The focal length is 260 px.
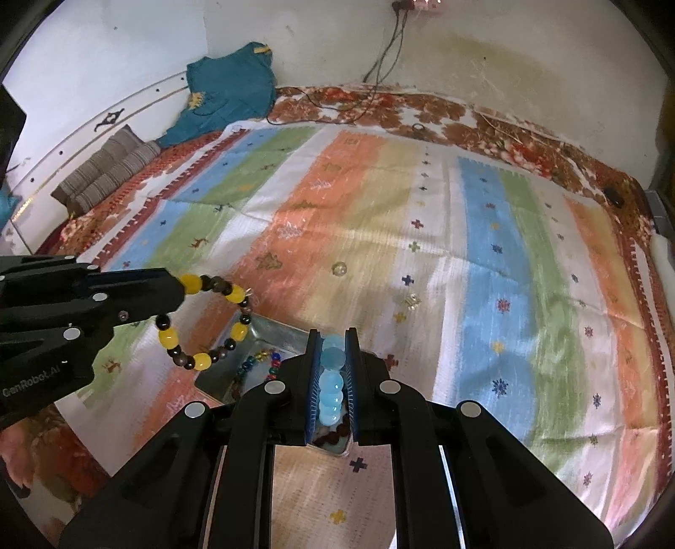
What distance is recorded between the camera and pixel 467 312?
29.7cm

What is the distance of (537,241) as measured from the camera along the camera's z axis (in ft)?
1.245

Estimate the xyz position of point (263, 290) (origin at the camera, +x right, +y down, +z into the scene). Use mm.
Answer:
(-94, 18, 326)

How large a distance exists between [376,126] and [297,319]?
24.68 inches

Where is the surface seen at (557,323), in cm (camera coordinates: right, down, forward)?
(32.5, 6.9, 27.5)

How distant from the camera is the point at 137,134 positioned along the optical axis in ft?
2.173

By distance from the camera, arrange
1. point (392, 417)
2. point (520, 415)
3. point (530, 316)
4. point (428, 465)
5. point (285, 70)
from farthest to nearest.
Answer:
1. point (285, 70)
2. point (530, 316)
3. point (520, 415)
4. point (392, 417)
5. point (428, 465)

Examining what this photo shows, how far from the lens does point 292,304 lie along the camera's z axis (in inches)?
12.49

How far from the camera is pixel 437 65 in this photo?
63.6cm

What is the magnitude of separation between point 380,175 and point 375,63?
2.065 ft

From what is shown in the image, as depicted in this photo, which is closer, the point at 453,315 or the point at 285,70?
the point at 453,315

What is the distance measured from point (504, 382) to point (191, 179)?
0.716 meters

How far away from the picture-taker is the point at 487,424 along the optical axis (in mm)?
56

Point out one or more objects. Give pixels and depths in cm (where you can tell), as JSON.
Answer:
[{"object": "teal garment", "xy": [228, 93], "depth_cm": 72.8}, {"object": "striped cloth", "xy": [485, 237], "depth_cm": 38.0}, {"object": "metal tray", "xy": [274, 338], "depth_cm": 26.0}, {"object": "multicoloured bead bracelet", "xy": [260, 363]}, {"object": "light blue bead bracelet", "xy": [330, 380]}]

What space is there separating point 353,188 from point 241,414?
453mm

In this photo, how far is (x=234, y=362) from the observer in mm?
247

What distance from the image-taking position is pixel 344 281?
0.336m

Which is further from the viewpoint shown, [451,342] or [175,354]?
[451,342]
